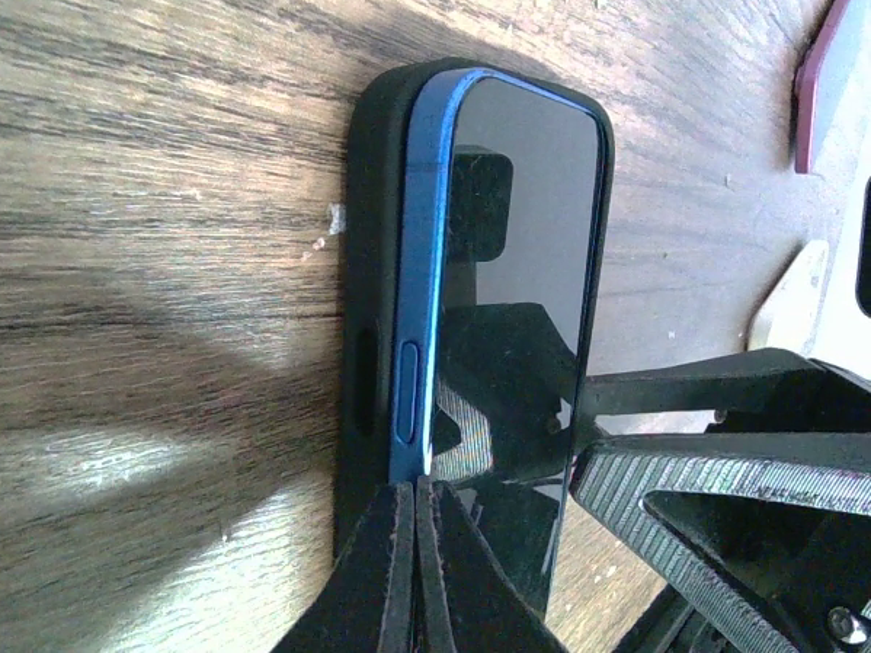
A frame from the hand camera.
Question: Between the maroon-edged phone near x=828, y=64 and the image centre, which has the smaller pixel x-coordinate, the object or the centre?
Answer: the centre

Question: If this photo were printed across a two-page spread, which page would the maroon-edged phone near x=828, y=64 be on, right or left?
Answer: right

